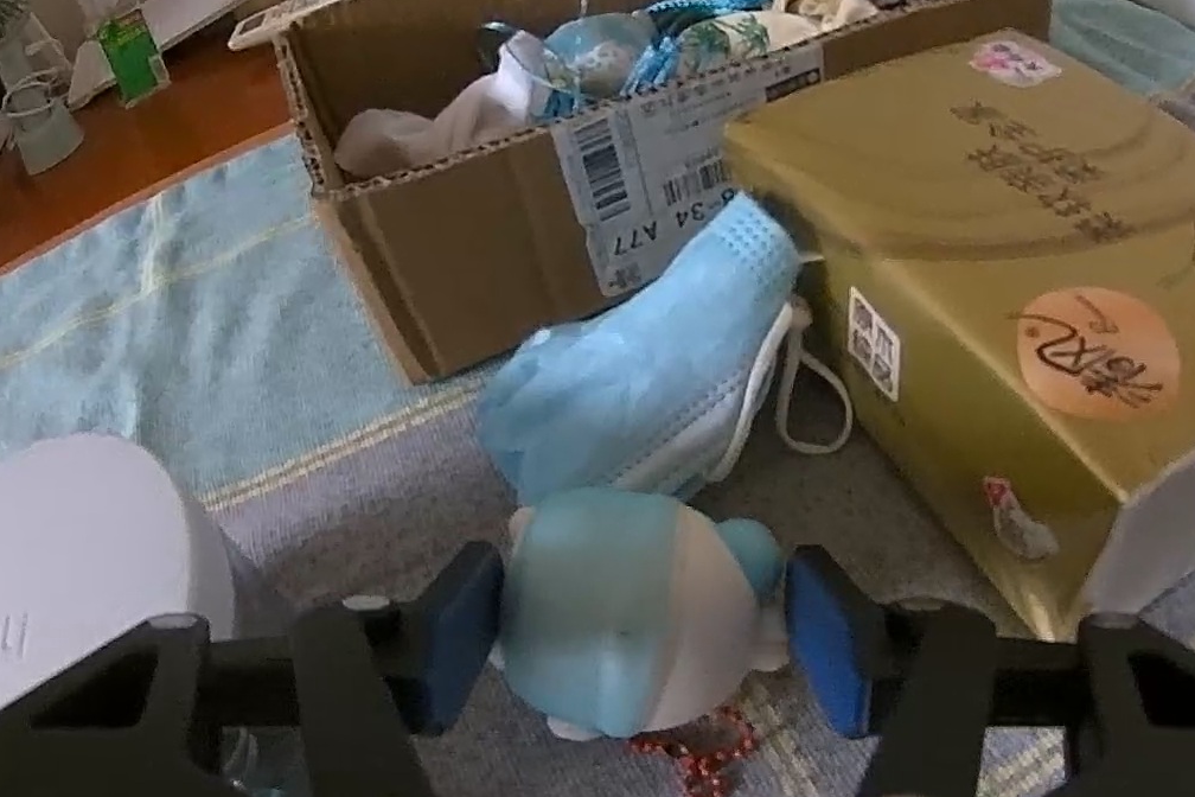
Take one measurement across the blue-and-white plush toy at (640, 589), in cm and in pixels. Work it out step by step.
Physical span ≈ 3.8 cm
Opposite edges: (640, 493), (640, 732)
Span in the image = 732 - 493 = 239 px
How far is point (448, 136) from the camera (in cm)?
25.7
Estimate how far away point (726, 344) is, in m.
0.18
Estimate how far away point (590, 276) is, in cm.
23.8
